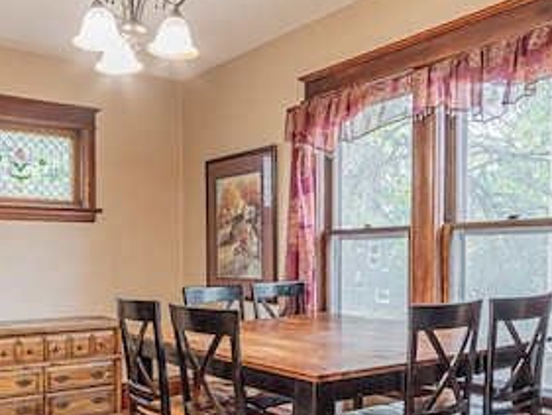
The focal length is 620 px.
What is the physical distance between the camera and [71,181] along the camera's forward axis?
461 centimetres

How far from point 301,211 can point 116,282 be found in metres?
1.75

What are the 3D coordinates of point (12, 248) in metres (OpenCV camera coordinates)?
(-1.88, 0.30, 4.24)

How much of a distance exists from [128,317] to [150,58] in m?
2.85

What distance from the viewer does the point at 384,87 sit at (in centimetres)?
344

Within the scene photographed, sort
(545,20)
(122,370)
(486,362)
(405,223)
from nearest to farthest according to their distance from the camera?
(486,362) → (545,20) → (405,223) → (122,370)

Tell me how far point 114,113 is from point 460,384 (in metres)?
3.55

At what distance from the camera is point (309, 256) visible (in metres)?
3.79

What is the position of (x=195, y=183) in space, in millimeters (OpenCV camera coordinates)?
(-665, -177, 5019)

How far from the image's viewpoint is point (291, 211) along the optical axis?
12.9 ft

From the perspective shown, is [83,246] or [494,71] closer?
[494,71]

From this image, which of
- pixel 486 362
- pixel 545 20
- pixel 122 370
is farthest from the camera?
pixel 122 370

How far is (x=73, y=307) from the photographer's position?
4.50 m

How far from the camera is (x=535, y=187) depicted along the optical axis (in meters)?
2.90

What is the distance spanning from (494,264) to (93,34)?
2069 mm

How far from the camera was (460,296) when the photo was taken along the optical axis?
3164 mm

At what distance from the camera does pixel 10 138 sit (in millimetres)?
4344

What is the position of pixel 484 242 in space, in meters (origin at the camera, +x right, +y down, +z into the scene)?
(0.99, 0.19, 3.09)

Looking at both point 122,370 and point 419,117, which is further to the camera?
point 122,370

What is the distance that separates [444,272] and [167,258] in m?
2.57

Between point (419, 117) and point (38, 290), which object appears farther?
point (38, 290)

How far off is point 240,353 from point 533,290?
153cm

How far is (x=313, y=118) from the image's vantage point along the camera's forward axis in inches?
150
